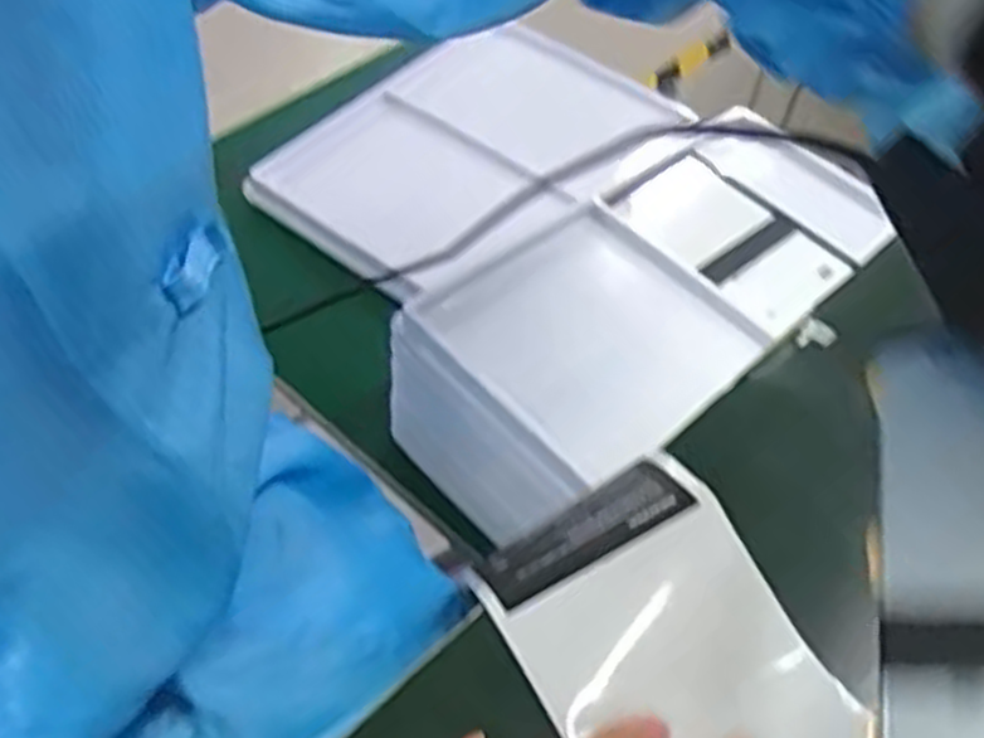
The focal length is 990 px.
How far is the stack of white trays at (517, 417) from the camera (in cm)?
65.3
